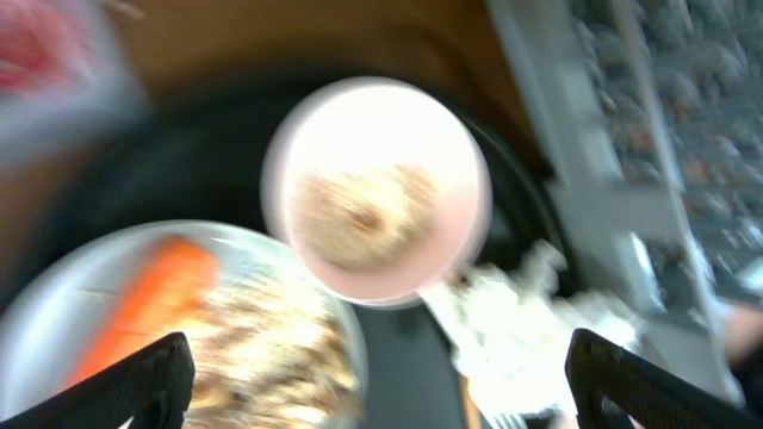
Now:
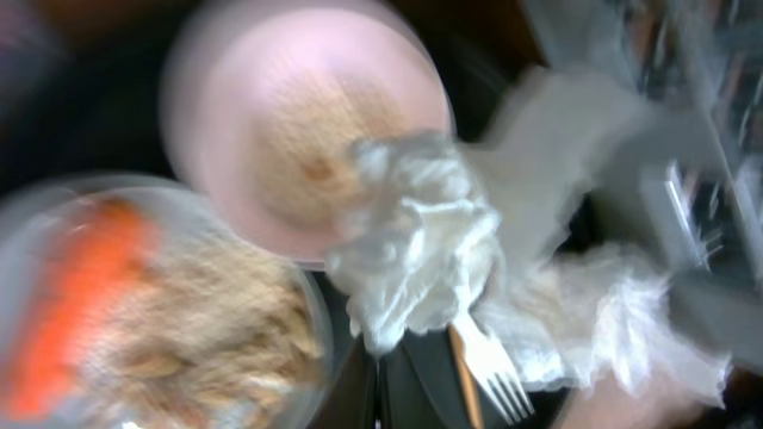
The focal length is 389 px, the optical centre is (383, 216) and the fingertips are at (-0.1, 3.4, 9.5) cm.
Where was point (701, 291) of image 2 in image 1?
[663, 327]
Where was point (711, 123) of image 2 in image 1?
[677, 199]
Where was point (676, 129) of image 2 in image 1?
[643, 206]
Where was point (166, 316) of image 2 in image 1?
[221, 352]
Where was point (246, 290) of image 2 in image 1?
[291, 324]
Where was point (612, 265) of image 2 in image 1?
[594, 307]
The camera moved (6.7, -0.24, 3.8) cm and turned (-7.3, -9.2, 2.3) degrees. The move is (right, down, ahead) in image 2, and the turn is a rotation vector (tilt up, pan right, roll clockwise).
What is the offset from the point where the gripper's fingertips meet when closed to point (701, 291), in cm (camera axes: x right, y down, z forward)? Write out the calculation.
Match in image 1: (663, 327)
Lens distortion: small
With the camera's turn undone = (663, 327) rotated by (7.3, 9.2, -2.3) degrees = (765, 273)
Shift in x = 765 - 701 = 64 px
Pixels from centre = 765 - 383 = 382 px
Depth = (focal length * move right - pixels from centre * move ahead) / shift = (389 * 6.7 - 382 * 3.8) / 64 = (2606.3 - 1451.6) / 64 = 1154.7 / 64 = 18.0 cm
Right of the camera ≈ 15.0 cm
Down from the camera ≈ 3.5 cm
Offset = (right, down, depth) - fingertips = (15.0, 3.5, 18.0) - (-0.1, 3.4, 9.5) = (15.1, 0.1, 8.5) cm
Is that point where the fingertips would close? no
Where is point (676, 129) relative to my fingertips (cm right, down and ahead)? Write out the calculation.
Match in image 1: (643, 206)
Lens distortion: small
With the camera's turn undone = (643, 206) rotated by (7.3, 9.2, -2.3) degrees = (748, 138)
Shift in x = 748 - 676 = 72 px
Pixels from centre = 748 - 383 = 365 px
Depth = (focal length * move right - pixels from centre * move ahead) / shift = (389 * 6.7 - 365 * 3.8) / 72 = (2606.3 - 1387) / 72 = 1219.3 / 72 = 16.9 cm
Right of the camera ≈ 12.9 cm
Down from the camera ≈ -3.9 cm
Offset = (right, down, depth) - fingertips = (12.9, -3.9, 16.9) - (-0.1, 3.4, 9.5) = (13.0, -7.3, 7.4) cm
Is that point where the fingertips would close? no
